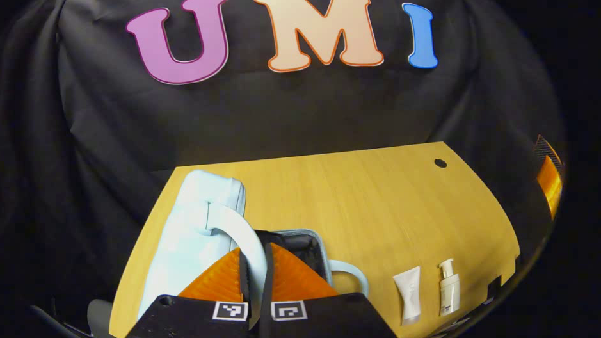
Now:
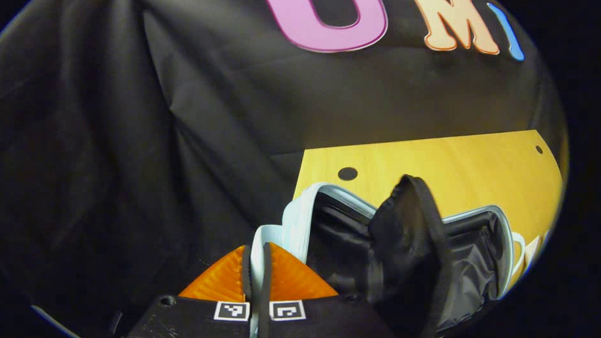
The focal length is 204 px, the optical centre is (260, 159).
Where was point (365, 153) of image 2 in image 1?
[223, 171]
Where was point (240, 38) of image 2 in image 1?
[117, 73]
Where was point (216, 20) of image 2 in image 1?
[103, 58]
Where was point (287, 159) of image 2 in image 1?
[161, 174]
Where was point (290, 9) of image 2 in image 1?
[152, 47]
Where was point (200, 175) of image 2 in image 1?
[95, 185]
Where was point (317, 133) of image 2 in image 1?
[184, 153]
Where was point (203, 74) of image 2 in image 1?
[94, 102]
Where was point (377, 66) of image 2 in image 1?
[220, 94]
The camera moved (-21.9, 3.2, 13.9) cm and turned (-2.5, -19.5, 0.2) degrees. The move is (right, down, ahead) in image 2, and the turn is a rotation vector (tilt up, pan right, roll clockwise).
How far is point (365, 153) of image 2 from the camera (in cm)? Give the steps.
In image 1: (223, 171)
Lens distortion: too large to triangulate
Depth by eye ≈ 54.5 cm
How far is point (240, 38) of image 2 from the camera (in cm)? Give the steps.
In image 1: (117, 73)
Lens distortion: too large to triangulate
Depth by eye ≈ 45.2 cm
